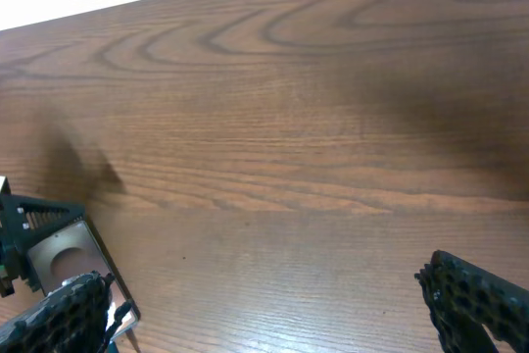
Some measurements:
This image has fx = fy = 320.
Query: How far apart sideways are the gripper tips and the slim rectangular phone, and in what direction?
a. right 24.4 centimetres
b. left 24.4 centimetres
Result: b
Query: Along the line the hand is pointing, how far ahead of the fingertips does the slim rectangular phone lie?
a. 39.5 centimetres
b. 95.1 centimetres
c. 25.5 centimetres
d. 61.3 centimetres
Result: c
